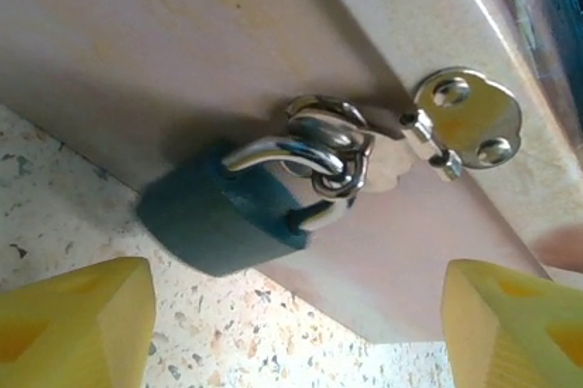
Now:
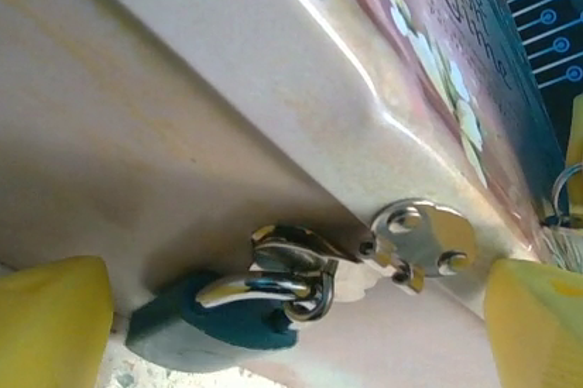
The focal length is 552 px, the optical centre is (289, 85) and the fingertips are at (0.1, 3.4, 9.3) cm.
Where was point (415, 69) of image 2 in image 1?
out of view
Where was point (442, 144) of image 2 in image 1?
[500, 12]
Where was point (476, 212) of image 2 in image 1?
[527, 95]
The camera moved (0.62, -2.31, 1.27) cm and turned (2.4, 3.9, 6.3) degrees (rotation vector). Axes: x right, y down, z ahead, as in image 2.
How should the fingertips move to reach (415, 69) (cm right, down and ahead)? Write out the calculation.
Same point in image 1: out of view, so can't triangulate
Depth ≈ 8.6 cm
Right of the camera = (x - centre x) · depth / focal length = (415 - 289) · 8.6 / 552 = 2.0 cm
Down from the camera = (y - centre y) · depth / focal length = (69 - 85) · 8.6 / 552 = -0.2 cm
From the fingertips = (right, down, depth) - fingertips = (2.0, -0.2, 8.6) - (0.1, 3.4, 9.3) = (1.9, -3.6, -0.7) cm
Is that point where the fingertips would close? no
